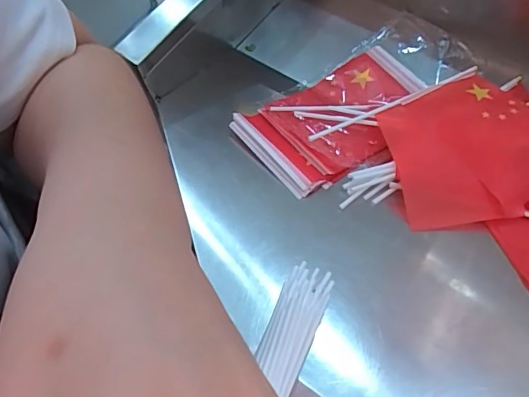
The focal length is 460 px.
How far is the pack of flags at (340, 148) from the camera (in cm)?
61.3
